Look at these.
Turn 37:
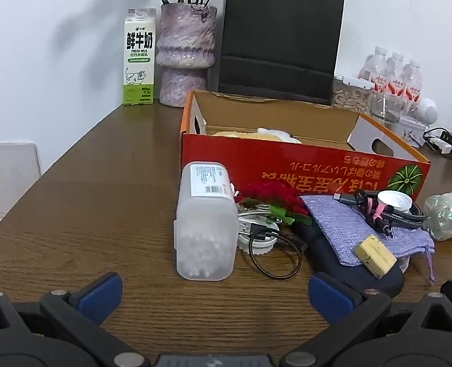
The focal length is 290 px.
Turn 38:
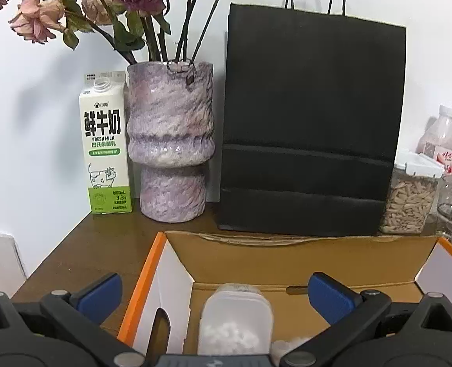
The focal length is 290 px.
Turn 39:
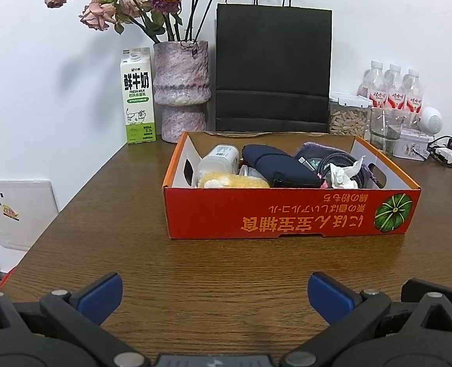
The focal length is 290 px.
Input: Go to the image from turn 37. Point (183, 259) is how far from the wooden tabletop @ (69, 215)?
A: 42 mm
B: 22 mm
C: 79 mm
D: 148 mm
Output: D: 148 mm
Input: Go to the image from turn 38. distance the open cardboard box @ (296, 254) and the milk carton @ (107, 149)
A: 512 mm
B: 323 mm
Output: B: 323 mm
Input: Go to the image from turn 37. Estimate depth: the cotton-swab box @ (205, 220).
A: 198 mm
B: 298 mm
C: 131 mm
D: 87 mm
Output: A: 198 mm
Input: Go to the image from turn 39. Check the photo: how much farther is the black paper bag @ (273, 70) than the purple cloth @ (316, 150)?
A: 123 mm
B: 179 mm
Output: B: 179 mm
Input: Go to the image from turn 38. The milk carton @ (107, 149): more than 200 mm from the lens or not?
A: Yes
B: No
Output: A: Yes
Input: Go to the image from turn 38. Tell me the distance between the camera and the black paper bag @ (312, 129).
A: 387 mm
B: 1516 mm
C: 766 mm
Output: A: 387 mm
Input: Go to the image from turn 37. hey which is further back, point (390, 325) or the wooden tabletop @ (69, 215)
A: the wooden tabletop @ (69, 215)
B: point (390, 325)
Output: A: the wooden tabletop @ (69, 215)
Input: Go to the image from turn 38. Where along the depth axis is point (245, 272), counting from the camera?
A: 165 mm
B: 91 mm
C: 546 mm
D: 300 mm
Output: D: 300 mm
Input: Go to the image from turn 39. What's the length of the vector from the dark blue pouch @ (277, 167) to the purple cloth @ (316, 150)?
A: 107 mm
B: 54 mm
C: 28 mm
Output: A: 107 mm
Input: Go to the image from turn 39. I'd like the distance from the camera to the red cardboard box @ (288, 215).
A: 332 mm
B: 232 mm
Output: A: 332 mm
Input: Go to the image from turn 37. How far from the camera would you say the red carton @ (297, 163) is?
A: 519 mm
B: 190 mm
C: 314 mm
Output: C: 314 mm
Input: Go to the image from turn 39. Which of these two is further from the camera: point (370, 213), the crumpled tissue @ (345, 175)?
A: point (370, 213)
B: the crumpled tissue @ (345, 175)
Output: B: the crumpled tissue @ (345, 175)
